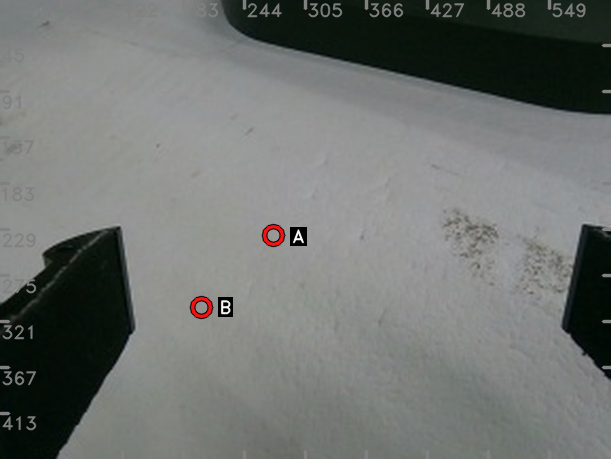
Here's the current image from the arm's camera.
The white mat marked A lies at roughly 17 cm from the camera.
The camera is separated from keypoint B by 15 cm.
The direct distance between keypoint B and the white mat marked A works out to 4 cm.
